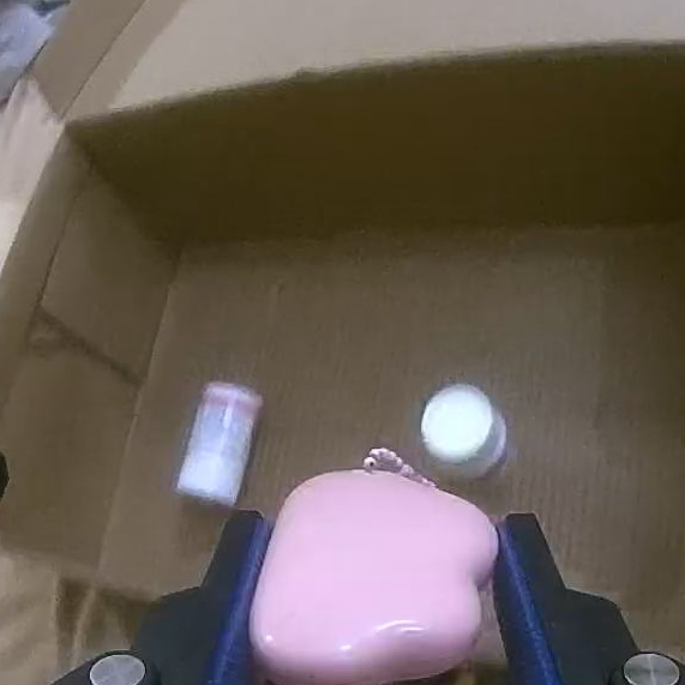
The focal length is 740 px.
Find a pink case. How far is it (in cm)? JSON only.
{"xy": [374, 575], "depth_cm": 9.8}
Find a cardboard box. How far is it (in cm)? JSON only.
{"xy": [401, 103], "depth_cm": 25.3}
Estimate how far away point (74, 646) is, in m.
0.292
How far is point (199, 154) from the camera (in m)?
0.296
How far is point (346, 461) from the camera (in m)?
0.294
